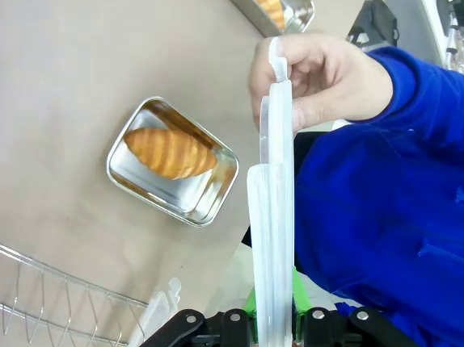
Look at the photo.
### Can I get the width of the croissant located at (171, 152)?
Close to 7.0cm.

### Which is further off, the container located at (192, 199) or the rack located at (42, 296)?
The container is deeper.

